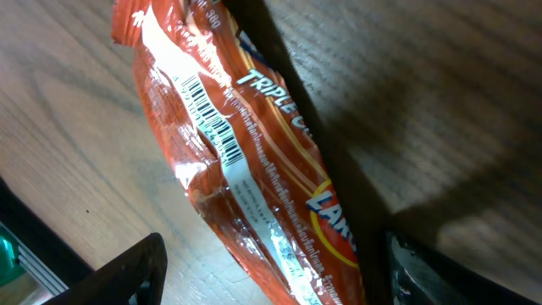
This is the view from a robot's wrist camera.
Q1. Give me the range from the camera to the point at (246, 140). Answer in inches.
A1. 3.2 inches.

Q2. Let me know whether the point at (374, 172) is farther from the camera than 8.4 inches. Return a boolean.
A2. False

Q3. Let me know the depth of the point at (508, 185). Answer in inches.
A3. 2.8 inches.

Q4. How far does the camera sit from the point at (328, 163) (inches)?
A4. 3.7 inches.

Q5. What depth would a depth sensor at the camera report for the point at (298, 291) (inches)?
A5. 3.4 inches.

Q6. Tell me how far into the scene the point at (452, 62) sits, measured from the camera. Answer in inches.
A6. 2.6 inches.

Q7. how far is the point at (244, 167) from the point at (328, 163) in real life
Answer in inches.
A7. 1.2 inches.

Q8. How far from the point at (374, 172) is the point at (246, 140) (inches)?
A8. 1.6 inches.

